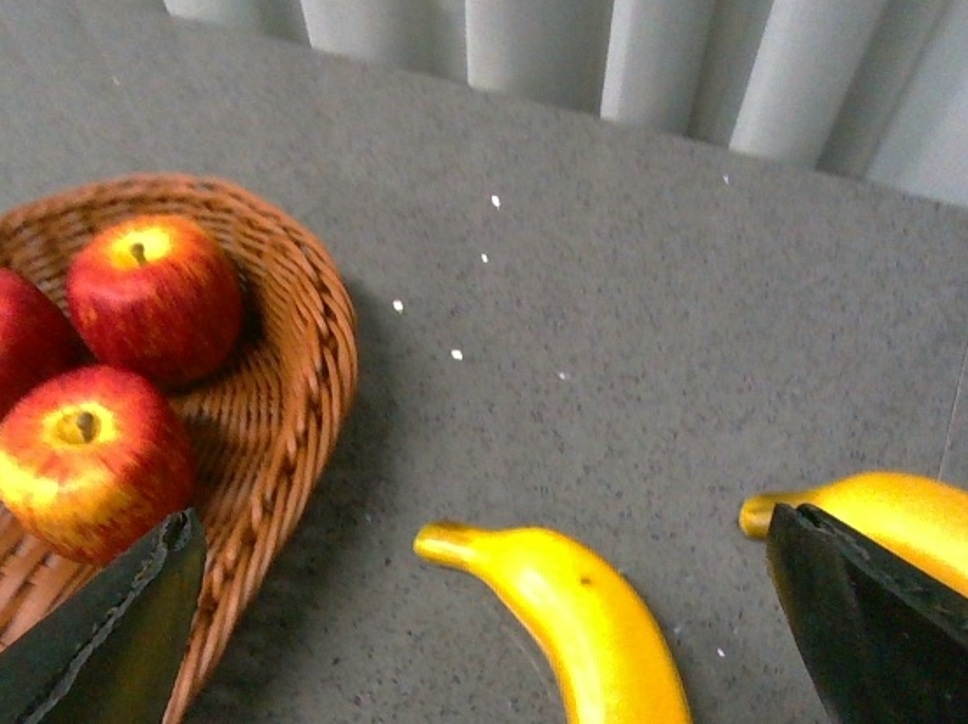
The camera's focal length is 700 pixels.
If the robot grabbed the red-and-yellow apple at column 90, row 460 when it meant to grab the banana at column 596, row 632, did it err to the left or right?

Left.

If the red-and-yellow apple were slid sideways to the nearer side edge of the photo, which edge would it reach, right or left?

Left.

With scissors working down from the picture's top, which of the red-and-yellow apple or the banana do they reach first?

The red-and-yellow apple.

